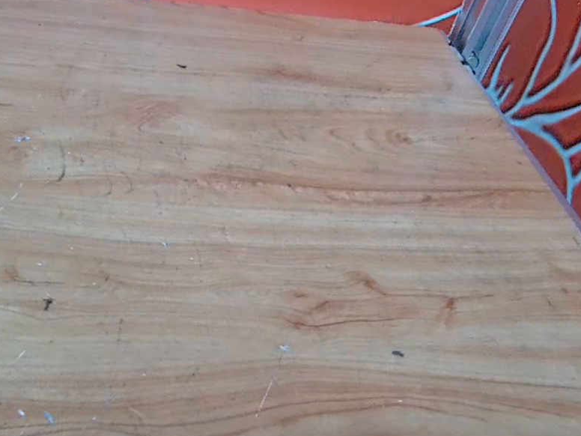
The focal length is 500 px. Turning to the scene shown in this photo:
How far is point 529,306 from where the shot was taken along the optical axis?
260 millimetres

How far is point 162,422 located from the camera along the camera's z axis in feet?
0.569

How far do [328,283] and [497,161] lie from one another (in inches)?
6.50

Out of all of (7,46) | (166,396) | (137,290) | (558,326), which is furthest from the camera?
(7,46)

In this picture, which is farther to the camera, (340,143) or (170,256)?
(340,143)

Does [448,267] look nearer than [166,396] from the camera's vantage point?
No

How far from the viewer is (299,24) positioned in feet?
1.379

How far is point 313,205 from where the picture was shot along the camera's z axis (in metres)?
0.276

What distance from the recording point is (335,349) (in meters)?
0.214

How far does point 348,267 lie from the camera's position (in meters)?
0.250

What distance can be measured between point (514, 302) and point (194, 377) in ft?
0.538

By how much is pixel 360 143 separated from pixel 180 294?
0.528 feet

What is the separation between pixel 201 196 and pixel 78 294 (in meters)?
0.083

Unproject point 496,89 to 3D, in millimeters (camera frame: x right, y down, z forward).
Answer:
(187, -108, 509)

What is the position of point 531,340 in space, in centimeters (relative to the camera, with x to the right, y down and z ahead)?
(11.0, 5.5, 24.5)

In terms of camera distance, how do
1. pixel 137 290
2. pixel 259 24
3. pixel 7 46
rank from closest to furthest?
1. pixel 137 290
2. pixel 7 46
3. pixel 259 24

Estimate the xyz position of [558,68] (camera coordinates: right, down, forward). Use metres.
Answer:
(0.208, -0.107, 0.441)

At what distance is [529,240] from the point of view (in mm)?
296

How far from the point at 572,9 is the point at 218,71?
0.928 feet

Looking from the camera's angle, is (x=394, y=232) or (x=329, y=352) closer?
(x=329, y=352)

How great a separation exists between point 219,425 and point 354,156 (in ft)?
0.604

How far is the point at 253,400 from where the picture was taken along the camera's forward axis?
18.9 centimetres

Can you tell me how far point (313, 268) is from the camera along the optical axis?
24.4 cm
